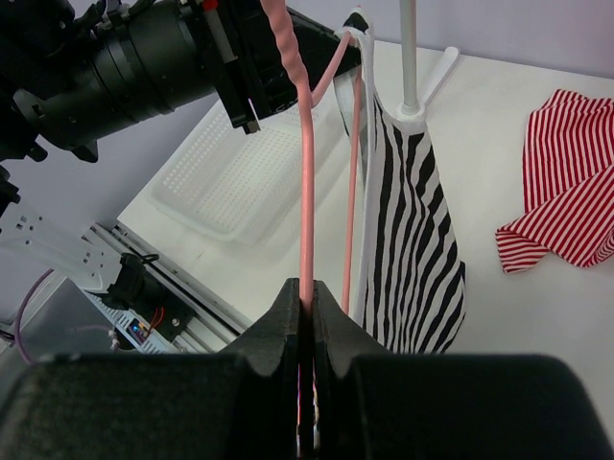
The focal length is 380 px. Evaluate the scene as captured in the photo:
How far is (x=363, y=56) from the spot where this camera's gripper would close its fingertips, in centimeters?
17.1

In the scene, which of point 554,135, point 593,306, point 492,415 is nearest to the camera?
point 492,415

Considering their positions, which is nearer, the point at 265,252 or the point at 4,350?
the point at 265,252

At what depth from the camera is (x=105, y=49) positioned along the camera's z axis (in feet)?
0.665

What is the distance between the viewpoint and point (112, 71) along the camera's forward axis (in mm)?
204

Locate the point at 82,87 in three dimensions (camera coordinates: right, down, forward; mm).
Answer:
(-126, -81, 205)

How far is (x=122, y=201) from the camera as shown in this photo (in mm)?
935

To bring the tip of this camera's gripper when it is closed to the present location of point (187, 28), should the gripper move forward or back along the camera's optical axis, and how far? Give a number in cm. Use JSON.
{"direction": "forward", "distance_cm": 4.7}

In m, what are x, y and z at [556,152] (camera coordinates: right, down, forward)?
(0.409, -0.135, 0.618)

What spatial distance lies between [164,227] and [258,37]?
0.677 m

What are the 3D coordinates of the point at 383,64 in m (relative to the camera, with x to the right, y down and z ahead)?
(0.165, -0.387, 0.852)

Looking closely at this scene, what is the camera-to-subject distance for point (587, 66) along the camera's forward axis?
2.198ft

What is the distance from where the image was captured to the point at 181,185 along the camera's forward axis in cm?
78.8

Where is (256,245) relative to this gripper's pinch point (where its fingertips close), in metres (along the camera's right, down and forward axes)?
(-0.102, 0.003, 0.573)

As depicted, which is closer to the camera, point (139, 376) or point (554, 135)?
point (139, 376)

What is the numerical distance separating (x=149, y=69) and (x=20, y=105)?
7.4 cm

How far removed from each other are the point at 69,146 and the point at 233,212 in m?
0.544

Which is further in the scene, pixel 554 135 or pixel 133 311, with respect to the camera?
pixel 133 311

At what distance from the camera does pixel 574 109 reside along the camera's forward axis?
2.092ft

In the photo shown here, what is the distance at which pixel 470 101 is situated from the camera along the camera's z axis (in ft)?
2.394

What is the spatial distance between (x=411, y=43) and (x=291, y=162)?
12.34 inches

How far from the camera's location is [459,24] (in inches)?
29.37

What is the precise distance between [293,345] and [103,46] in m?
0.207

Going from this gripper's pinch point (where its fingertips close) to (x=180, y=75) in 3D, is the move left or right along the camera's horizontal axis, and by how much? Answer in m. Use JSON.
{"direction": "left", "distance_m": 0.072}

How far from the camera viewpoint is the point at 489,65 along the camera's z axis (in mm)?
756

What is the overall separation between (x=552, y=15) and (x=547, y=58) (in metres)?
0.085

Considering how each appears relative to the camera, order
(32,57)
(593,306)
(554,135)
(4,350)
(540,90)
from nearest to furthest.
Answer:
(32,57) → (593,306) → (554,135) → (540,90) → (4,350)
